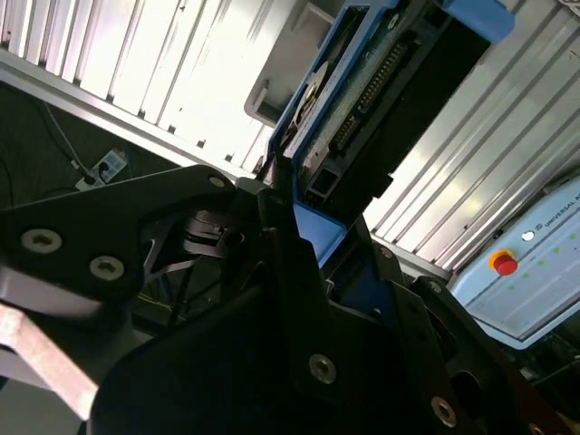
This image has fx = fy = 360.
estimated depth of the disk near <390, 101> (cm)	11.2
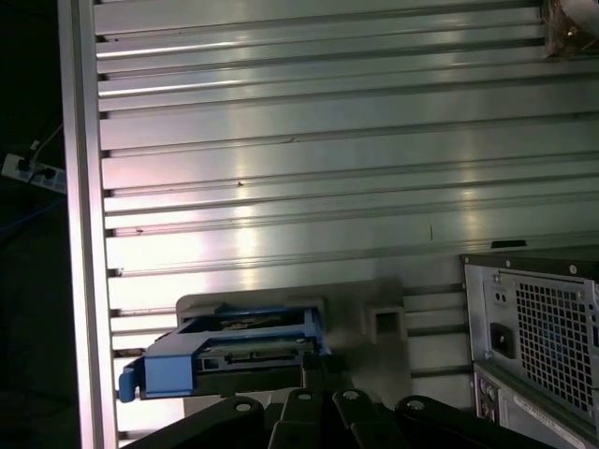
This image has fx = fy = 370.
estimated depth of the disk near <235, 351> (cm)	21.4
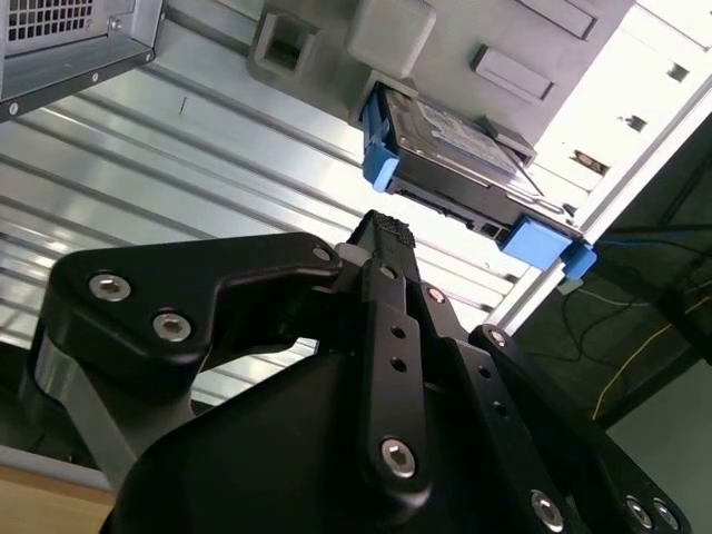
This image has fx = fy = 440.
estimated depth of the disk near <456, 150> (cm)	22.0
